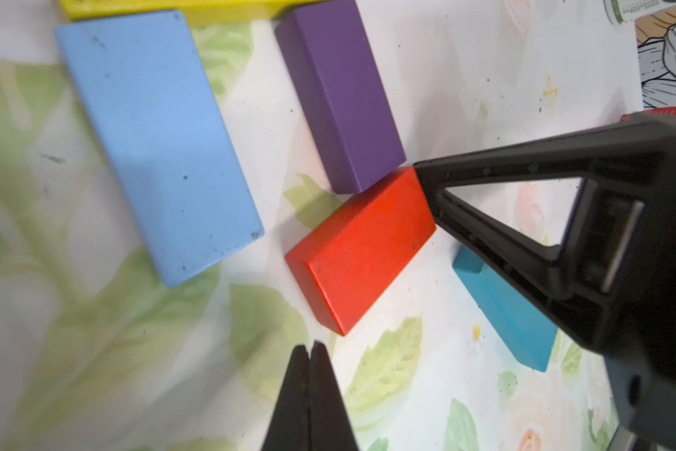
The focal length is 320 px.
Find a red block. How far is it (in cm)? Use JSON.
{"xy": [360, 251], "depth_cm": 11.2}
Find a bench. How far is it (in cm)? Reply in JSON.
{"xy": [485, 78], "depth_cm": 18.9}
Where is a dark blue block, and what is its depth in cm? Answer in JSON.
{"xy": [504, 311], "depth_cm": 17.1}
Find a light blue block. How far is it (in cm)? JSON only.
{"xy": [157, 143], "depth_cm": 8.0}
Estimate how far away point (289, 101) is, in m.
0.116
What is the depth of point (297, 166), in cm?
11.7
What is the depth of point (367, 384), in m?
0.132
